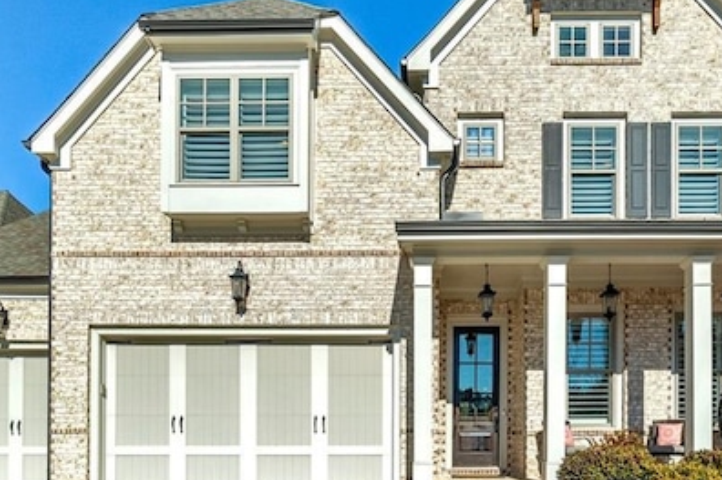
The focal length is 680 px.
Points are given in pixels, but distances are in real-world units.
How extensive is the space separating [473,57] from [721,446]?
8.04 meters

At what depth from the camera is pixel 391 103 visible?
10956 mm

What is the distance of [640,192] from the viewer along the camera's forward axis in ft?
39.1

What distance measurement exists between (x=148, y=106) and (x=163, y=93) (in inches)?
24.8

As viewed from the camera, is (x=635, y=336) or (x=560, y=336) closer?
(x=560, y=336)

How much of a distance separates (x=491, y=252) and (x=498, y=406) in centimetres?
358

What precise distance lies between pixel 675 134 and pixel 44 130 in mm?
10803

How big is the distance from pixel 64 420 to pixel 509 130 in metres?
8.95

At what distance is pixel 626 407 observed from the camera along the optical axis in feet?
38.6

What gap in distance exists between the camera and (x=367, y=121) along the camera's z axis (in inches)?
432

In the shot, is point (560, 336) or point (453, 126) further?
point (453, 126)

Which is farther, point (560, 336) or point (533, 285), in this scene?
point (533, 285)

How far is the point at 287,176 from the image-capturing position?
1066cm

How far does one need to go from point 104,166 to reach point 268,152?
8.98ft

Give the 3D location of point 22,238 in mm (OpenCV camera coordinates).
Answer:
(-6445, -37, 13286)

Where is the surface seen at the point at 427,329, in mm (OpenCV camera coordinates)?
(965, 1286, 9770)

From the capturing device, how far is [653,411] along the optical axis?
11.8 metres

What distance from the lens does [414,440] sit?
32.4 feet

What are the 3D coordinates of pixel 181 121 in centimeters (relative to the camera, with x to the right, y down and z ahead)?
(-281, -186, 1080)

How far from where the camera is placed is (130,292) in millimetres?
11010

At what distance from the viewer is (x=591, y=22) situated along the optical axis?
12433mm
